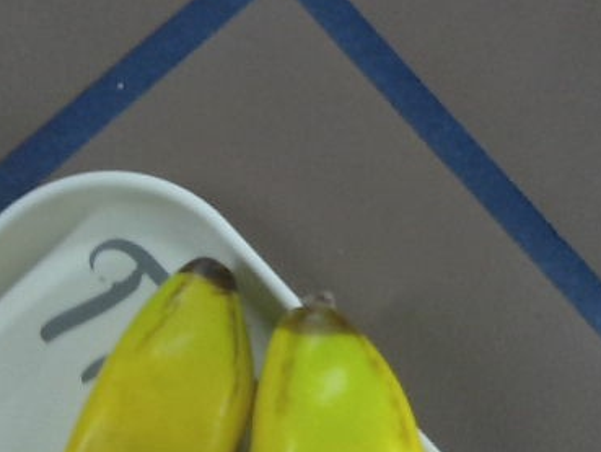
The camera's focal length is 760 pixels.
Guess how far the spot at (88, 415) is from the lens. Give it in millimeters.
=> 145
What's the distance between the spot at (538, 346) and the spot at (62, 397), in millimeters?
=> 113
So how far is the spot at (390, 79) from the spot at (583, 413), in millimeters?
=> 94
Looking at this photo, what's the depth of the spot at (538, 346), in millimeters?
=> 186
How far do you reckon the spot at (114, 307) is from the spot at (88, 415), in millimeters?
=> 35
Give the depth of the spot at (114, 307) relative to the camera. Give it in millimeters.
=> 175
